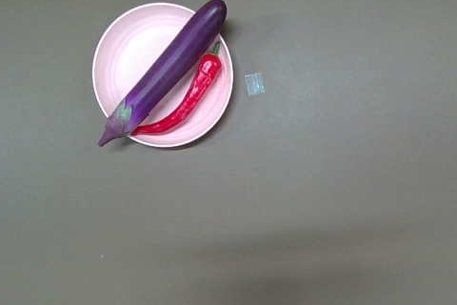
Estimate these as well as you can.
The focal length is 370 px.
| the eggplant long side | 239 mm |
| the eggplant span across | 36 mm |
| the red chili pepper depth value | 512 mm |
